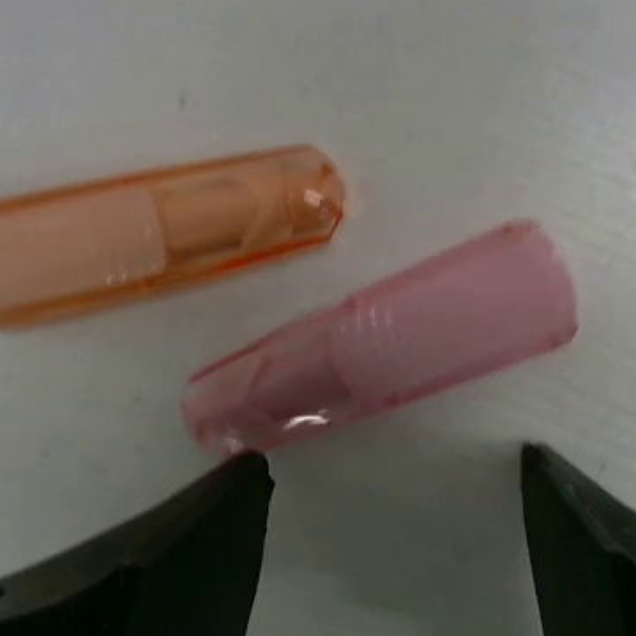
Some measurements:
**Which side edge of the image, right or left, would the orange cap at x=46, y=255 reach first if pushed sideways along the shortest route out?**
Left

**In a mirror-image copy of the picture, is the pink cap at x=484, y=306 farther left than the orange cap at x=46, y=255?**
Yes

